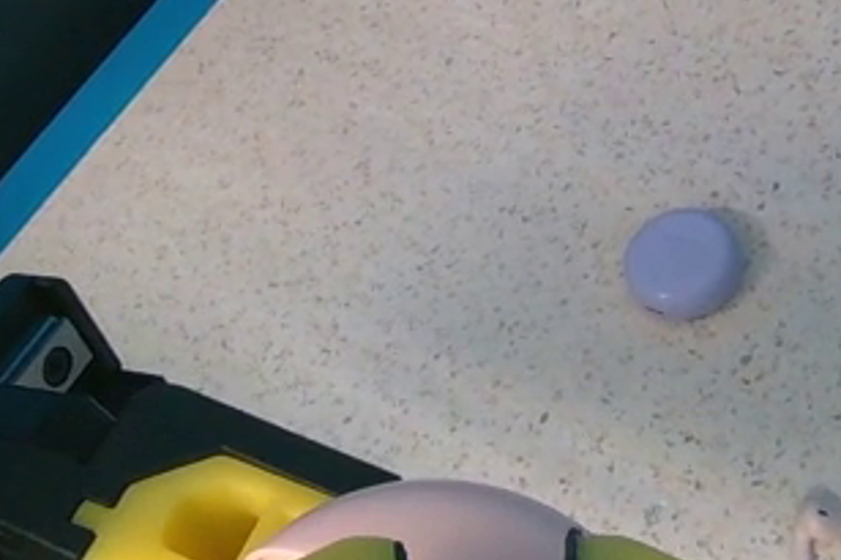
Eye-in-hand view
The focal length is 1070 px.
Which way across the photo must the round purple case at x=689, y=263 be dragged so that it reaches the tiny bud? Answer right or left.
right

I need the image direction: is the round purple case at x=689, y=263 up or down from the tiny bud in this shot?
up

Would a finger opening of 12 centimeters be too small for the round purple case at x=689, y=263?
no

